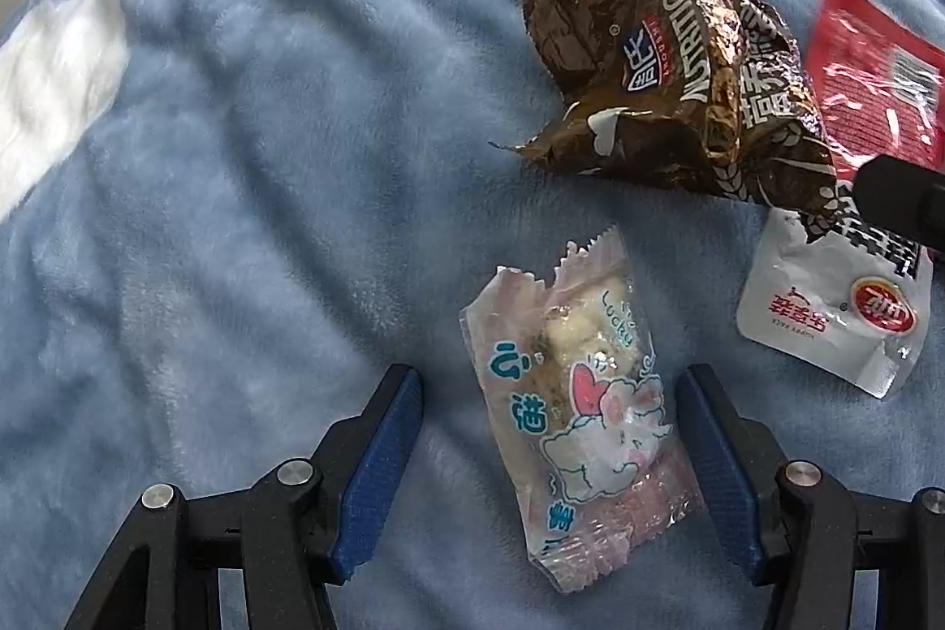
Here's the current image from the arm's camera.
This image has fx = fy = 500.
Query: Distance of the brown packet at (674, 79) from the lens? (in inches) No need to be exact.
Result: 4 in
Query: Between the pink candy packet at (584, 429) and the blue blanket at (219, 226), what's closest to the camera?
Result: the pink candy packet
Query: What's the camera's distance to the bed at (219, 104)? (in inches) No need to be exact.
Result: 5 in
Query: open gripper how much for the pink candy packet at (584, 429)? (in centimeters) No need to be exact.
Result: 4 cm
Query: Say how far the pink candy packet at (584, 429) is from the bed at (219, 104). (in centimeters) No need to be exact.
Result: 14 cm
